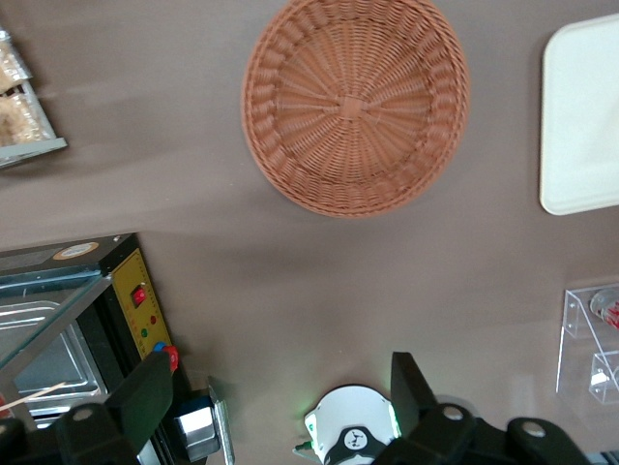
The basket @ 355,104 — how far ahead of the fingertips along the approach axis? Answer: 0.39 m
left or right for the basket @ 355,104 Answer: Right
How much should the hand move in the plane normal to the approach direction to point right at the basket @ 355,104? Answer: Right by 0.07 m, up by 0.18 m
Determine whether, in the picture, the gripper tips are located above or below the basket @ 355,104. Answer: Below
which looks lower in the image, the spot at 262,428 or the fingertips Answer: The spot at 262,428
